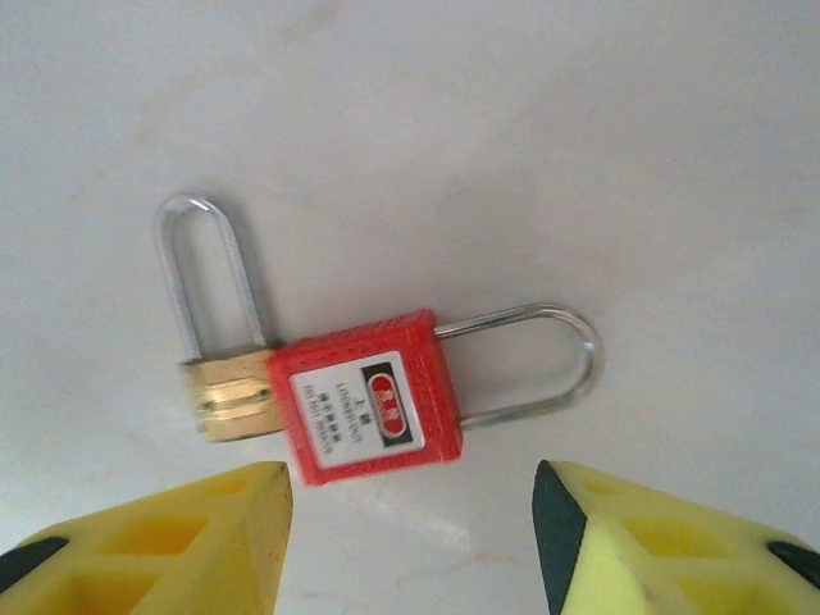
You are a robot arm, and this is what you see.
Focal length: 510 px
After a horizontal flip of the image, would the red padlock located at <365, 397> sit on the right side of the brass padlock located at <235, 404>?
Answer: no
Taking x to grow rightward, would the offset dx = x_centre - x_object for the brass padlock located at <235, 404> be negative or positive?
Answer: positive
